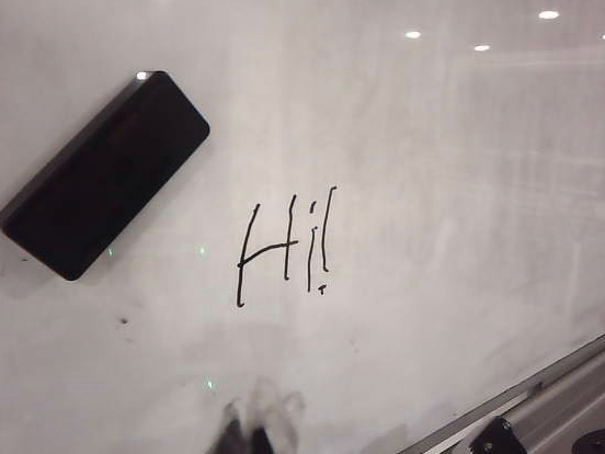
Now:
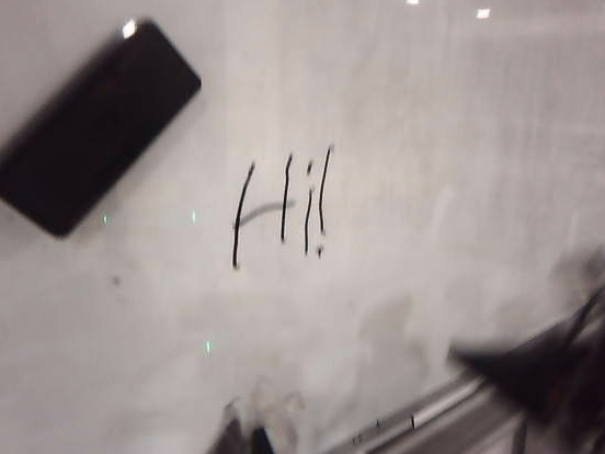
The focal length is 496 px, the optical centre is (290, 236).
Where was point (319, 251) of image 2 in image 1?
[321, 288]
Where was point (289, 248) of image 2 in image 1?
[292, 285]
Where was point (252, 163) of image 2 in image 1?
[257, 204]
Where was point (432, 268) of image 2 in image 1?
[434, 302]
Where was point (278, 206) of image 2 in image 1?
[282, 245]
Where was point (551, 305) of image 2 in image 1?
[555, 341]
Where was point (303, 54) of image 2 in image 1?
[306, 99]
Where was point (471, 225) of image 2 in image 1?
[472, 259]
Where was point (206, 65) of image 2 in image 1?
[214, 110]
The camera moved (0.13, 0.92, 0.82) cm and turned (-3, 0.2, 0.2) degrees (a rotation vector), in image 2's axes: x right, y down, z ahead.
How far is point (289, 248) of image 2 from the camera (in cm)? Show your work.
Same point in image 1: (292, 285)
Lens distortion: small
Without the rotation = (292, 285) rotated by (3, -0.2, -0.2) degrees = (290, 259)
Parallax in y = 259 - 248 = 11 px
Pixels from centre = 259 - 236 = 23 px
Depth = (focal length * move down - pixels from centre * move ahead) / parallax = (496 * 0.92 - 23 * 0.82) / 11 = (456.32 - 18.86) / 11 = 437.46 / 11 = 39.8 cm
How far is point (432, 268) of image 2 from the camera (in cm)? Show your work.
Same point in image 1: (434, 302)
Lens distortion: small
Without the rotation = (434, 302) rotated by (3, -0.2, -0.2) degrees = (432, 275)
Parallax in y = 275 - 268 = 7 px, too small to triangulate
Estimated depth ≈ 54.0 cm
